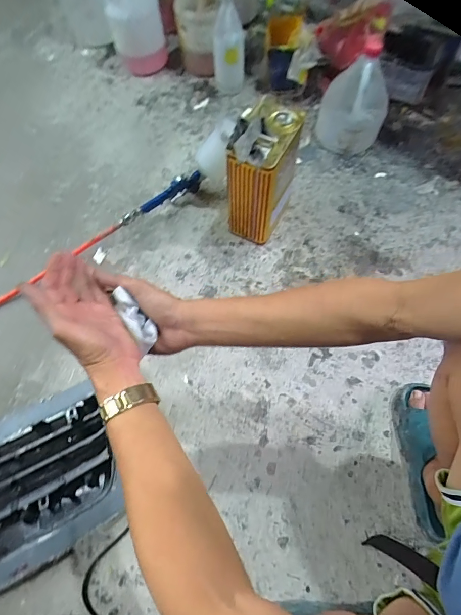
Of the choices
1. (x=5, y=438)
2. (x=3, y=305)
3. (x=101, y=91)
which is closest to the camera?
(x=5, y=438)

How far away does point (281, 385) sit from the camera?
0.745 metres

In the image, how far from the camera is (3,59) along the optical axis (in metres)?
1.173

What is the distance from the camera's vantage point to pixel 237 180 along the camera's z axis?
2.402 feet

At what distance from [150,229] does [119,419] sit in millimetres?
644

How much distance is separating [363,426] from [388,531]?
17.6 centimetres

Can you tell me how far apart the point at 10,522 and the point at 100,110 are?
1067 mm

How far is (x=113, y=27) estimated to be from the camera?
108.5 centimetres

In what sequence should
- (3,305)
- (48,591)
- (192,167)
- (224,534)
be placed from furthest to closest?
(192,167)
(3,305)
(48,591)
(224,534)

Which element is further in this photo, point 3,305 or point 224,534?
point 3,305

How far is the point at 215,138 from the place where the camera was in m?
0.817

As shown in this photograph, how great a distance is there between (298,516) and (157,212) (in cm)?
73.7

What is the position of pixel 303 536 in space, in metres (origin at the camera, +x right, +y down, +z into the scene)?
(0.127, 0.397, 0.633)

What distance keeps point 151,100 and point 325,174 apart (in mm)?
570

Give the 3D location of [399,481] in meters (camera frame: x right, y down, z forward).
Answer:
(0.306, 0.315, 0.662)

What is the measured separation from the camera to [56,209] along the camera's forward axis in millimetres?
973

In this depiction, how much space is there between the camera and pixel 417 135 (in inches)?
38.75

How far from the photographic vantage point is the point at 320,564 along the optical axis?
2.018ft

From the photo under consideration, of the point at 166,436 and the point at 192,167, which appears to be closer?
the point at 166,436

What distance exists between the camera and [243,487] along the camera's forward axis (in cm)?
66.1

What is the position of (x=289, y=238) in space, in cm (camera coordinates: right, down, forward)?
(14.2, -16.5, 87.7)

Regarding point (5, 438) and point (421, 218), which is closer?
point (5, 438)

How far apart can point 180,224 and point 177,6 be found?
0.636 meters
